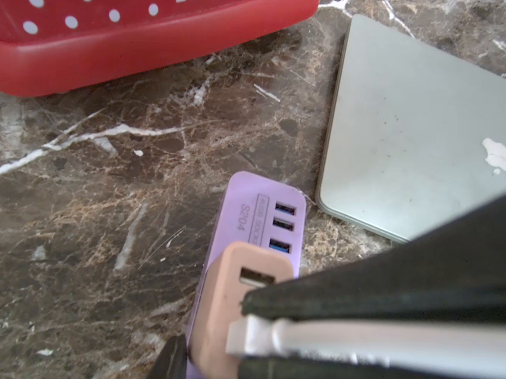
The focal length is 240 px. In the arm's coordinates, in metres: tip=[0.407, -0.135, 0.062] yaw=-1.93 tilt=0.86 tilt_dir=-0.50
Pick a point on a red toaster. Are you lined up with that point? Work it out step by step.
Red toaster: at (107, 44)
Where the gripper would land if lowered vertically: (225, 347)
Error right in the picture ≈ -0.073 m
Error up in the picture ≈ 0.157 m
Picture right, in the arm's axes = (cos(yaw), sin(yaw)) = (cos(-1.93), sin(-1.93)) = (-0.352, -0.936)
Picture up, in the arm's axes = (-sin(yaw), cos(yaw)) = (0.936, -0.352)
Move = error right * picture right + error up * picture up = -0.073 * (-0.352, -0.936) + 0.157 * (0.936, -0.352) = (0.173, 0.013) m
New position = tip + move = (0.407, -0.135) + (0.173, 0.013) = (0.580, -0.122) m
Distance to move = sqrt(0.173^2 + 0.013^2) = 0.173 m
Lined up (within 0.02 m)? 0.173 >= 0.02, so no
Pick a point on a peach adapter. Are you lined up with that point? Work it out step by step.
Peach adapter: at (220, 294)
Where the gripper would land if lowered vertically: (225, 347)
Error right in the picture ≈ -0.005 m
Error up in the picture ≈ 0.017 m
Picture right, in the arm's axes = (cos(yaw), sin(yaw)) = (cos(-1.93), sin(-1.93)) = (-0.352, -0.936)
Picture up, in the arm's axes = (-sin(yaw), cos(yaw)) = (0.936, -0.352)
Move = error right * picture right + error up * picture up = -0.005 * (-0.352, -0.936) + 0.017 * (0.936, -0.352) = (0.018, -0.001) m
New position = tip + move = (0.407, -0.135) + (0.018, -0.001) = (0.425, -0.136) m
Distance to move = sqrt(0.018^2 + (-0.001)^2) = 0.018 m
Lined up (within 0.02 m)? 0.018 < 0.02, so yes
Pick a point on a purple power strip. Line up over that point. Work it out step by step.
Purple power strip: at (244, 189)
Where the gripper would land if lowered vertically: (225, 347)
Error right in the picture ≈ 0.014 m
Error up in the picture ≈ 0.075 m
Picture right, in the arm's axes = (cos(yaw), sin(yaw)) = (cos(-1.93), sin(-1.93)) = (-0.352, -0.936)
Picture up, in the arm's axes = (-sin(yaw), cos(yaw)) = (0.936, -0.352)
Move = error right * picture right + error up * picture up = 0.014 * (-0.352, -0.936) + 0.075 * (0.936, -0.352) = (0.065, -0.040) m
New position = tip + move = (0.407, -0.135) + (0.065, -0.040) = (0.472, -0.175) m
Distance to move = sqrt(0.065^2 + (-0.040)^2) = 0.076 m
Lined up before moving (within 0.02 m)? 0.076 >= 0.02, so no
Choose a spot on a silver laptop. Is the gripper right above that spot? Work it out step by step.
Silver laptop: at (426, 125)
Where the gripper would land if lowered vertically: (225, 347)
Error right in the picture ≈ 0.183 m
Error up in the picture ≈ 0.154 m
Picture right, in the arm's axes = (cos(yaw), sin(yaw)) = (cos(-1.93), sin(-1.93)) = (-0.352, -0.936)
Picture up, in the arm's axes = (-sin(yaw), cos(yaw)) = (0.936, -0.352)
Move = error right * picture right + error up * picture up = 0.183 * (-0.352, -0.936) + 0.154 * (0.936, -0.352) = (0.080, -0.225) m
New position = tip + move = (0.407, -0.135) + (0.080, -0.225) = (0.487, -0.360) m
Distance to move = sqrt(0.080^2 + (-0.225)^2) = 0.239 m
Lined up (within 0.02 m)? 0.239 >= 0.02, so no
